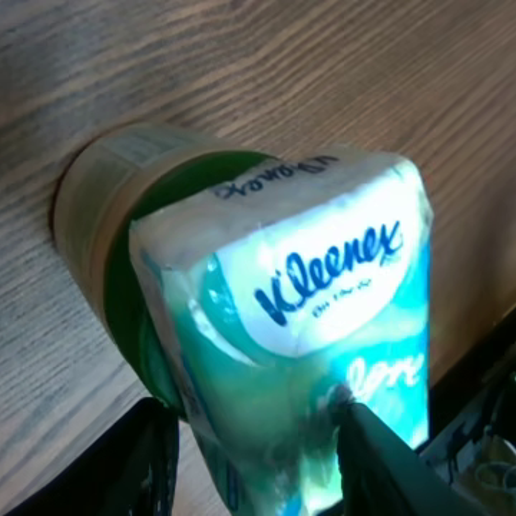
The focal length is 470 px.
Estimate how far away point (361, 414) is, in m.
0.085
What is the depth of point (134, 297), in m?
0.101
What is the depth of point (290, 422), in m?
0.081
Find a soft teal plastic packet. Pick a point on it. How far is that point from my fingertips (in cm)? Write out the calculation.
Where the fingertips would meet: pixel (249, 424), depth: about 9.5 cm
Soft teal plastic packet: pixel (283, 260), depth: about 6.9 cm
Ahead = object depth - fingertip depth = 6.9 - 9.5 = -2.6 cm
Right of the fingertips: about 0.5 cm
Down from the fingertips: about -3.4 cm
Total distance = sqrt(ahead^2 + right^2 + down^2) = sqrt((-2.6)^2 + 0.5^2 + (-3.4)^2) = 4.3 cm
